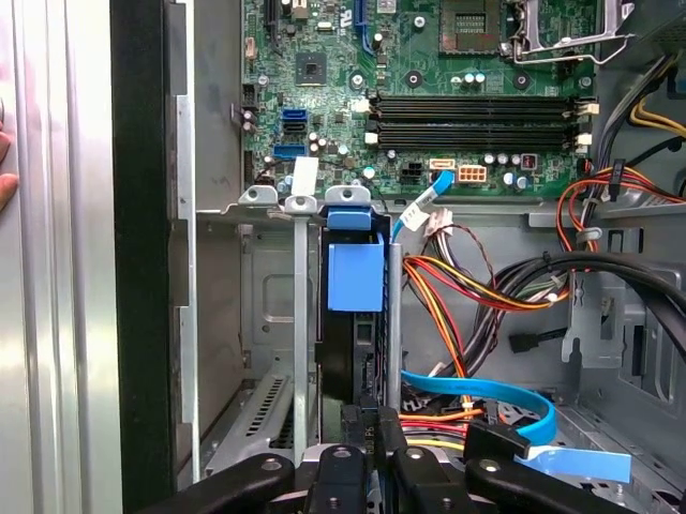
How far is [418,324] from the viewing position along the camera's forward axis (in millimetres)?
319

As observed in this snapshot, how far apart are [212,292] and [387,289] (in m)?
0.120

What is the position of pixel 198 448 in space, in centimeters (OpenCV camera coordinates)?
(-5.5, 7.1, 16.1)

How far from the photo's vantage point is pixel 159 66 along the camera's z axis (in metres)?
0.145

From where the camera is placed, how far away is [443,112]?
0.291 metres

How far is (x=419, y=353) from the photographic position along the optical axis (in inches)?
12.61

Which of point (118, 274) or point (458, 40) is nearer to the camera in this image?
point (118, 274)

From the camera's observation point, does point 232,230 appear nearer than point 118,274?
No

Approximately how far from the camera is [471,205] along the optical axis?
30.8 centimetres

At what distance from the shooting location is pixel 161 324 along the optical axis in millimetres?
151

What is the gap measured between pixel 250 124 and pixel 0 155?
0.646 ft

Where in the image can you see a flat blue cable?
(481, 389)

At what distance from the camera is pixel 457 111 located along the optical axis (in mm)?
291

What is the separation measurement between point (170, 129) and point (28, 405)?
0.311 meters

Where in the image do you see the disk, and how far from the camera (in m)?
[353,276], 0.163 m

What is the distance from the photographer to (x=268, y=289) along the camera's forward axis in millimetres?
322

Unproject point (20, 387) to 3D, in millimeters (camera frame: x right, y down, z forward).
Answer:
(-257, 99, 334)

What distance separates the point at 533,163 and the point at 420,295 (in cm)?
12.1

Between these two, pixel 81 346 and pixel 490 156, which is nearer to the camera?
pixel 490 156
